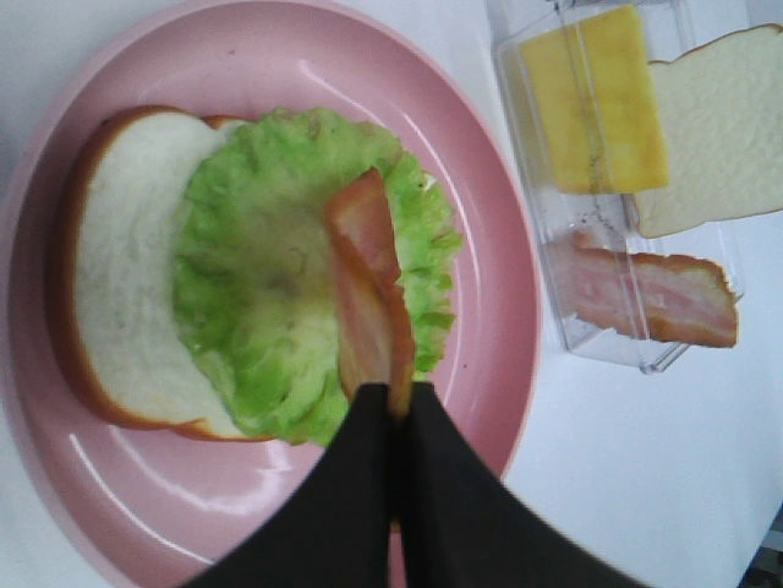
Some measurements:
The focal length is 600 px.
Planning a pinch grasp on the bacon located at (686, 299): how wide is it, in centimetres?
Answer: 4.2 centimetres
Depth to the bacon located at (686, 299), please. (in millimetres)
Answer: 273 millimetres
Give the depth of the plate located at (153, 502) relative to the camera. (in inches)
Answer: 7.3 inches
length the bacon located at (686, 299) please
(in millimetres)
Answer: 92 millimetres
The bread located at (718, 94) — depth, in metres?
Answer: 0.343 metres
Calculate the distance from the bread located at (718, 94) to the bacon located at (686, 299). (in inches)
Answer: 5.5 inches
